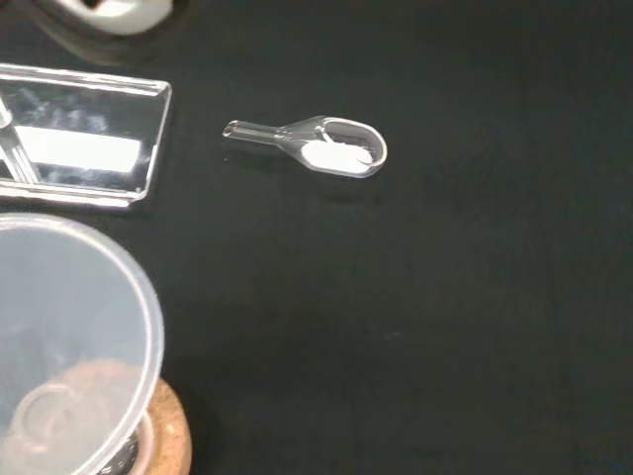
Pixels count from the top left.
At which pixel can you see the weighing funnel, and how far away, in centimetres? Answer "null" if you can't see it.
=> (331, 148), 39.5 cm
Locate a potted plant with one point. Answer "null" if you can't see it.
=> null
